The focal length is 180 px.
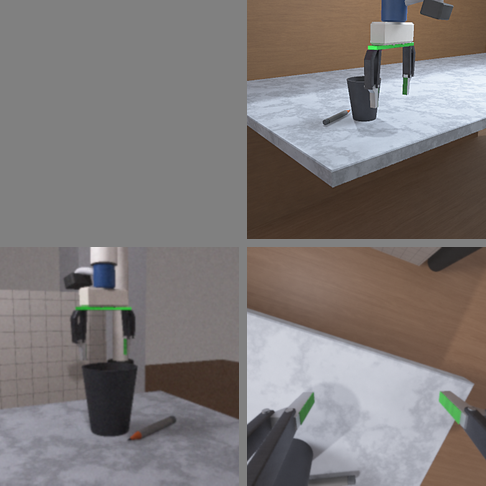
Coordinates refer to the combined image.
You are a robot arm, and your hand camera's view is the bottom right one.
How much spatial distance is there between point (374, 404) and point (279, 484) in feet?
0.457

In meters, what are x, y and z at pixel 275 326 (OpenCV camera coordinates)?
(-0.110, -0.049, 0.214)

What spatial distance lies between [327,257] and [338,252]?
5.8 centimetres

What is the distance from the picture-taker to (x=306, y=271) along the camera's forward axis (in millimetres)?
819

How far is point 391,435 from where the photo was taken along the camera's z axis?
263mm

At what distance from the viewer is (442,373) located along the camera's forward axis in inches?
9.46

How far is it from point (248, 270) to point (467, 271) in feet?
3.360

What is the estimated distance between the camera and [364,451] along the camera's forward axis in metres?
0.270

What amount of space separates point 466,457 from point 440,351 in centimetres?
74.8

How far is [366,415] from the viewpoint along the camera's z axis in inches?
9.95

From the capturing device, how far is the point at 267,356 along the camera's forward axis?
8.86 inches

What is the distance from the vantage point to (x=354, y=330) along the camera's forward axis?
35.47 inches

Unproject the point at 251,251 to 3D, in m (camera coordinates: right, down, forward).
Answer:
(-0.519, -0.517, 0.791)

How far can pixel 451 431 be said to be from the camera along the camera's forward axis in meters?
1.087

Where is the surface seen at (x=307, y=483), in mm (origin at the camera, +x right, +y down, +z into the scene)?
(-74, 146, 220)

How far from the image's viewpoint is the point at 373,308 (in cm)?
87.1
